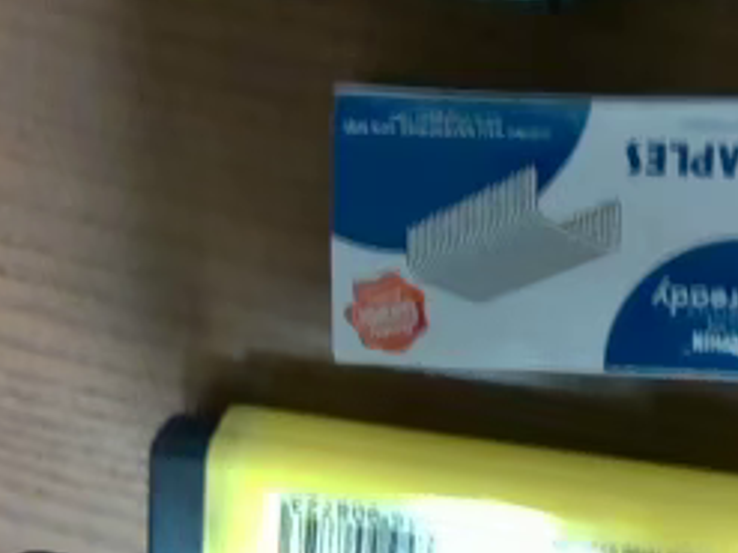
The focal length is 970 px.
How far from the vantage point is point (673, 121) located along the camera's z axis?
99 millimetres

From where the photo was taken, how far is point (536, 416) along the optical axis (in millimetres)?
125

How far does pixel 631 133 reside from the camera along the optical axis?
0.328 feet

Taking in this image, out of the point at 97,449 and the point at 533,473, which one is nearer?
the point at 533,473

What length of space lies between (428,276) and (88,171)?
4.9 cm

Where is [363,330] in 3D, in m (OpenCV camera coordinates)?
(0.000, 0.006, 0.110)

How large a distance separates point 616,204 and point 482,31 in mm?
28

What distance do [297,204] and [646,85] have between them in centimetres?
4.6

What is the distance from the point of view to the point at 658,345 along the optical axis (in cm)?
10.4

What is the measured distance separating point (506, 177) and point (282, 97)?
0.033 m

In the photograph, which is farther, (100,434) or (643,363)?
(100,434)

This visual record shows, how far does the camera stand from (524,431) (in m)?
0.126

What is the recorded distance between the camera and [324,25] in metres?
0.118

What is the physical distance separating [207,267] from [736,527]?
0.073 m

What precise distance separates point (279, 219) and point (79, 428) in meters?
0.041

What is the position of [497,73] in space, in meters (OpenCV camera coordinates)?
(0.016, -0.024, 0.116)

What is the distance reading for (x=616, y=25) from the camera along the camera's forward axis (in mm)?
111

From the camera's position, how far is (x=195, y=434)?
0.404ft

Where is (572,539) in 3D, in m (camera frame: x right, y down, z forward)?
(0.024, 0.031, 0.112)

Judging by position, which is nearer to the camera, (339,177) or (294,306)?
(339,177)

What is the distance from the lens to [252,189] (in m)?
0.125
